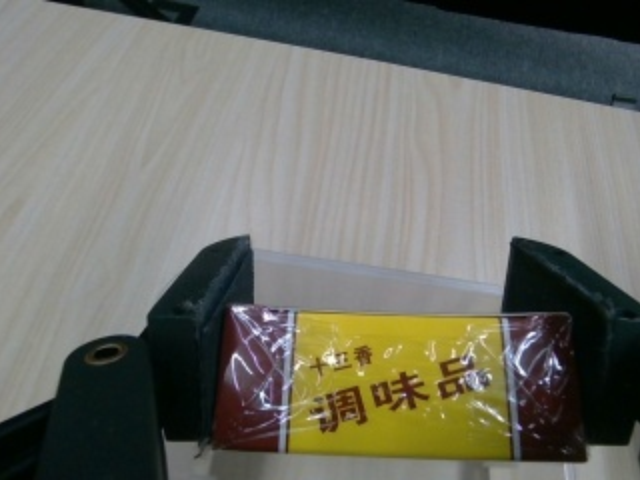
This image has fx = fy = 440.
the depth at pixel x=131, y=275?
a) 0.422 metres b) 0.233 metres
b)
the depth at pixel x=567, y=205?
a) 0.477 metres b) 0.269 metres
b)
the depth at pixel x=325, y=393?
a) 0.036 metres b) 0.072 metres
b)
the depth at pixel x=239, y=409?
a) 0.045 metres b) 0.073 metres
b)
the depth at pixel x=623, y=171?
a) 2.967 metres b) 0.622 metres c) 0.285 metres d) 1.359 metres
c)
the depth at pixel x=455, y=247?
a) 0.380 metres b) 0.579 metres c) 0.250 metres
c)
